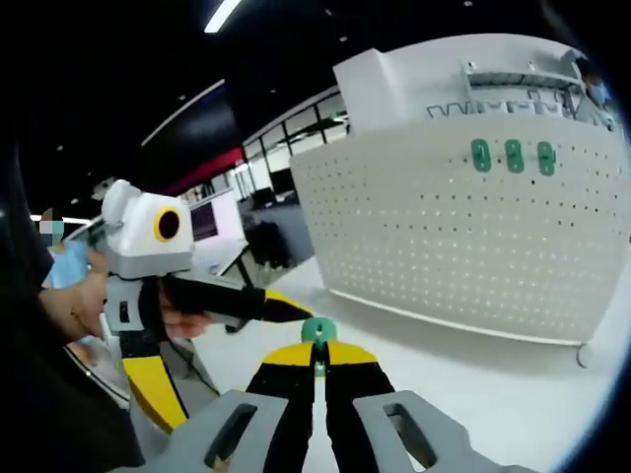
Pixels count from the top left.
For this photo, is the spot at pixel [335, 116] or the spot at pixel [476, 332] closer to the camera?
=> The spot at pixel [476, 332] is nearer the lens.
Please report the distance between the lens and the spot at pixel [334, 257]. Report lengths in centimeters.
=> The camera is 50.0 centimetres from the spot at pixel [334, 257].
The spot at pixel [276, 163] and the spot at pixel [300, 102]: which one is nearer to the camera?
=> The spot at pixel [300, 102] is nearer.
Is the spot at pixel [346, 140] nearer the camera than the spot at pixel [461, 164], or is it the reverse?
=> Looks like the spot at pixel [461, 164].
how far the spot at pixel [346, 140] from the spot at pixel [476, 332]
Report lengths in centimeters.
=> Around 43.7 centimetres, point to point.
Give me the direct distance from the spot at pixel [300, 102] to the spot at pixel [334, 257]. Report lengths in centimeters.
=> My estimate is 421.6 centimetres.
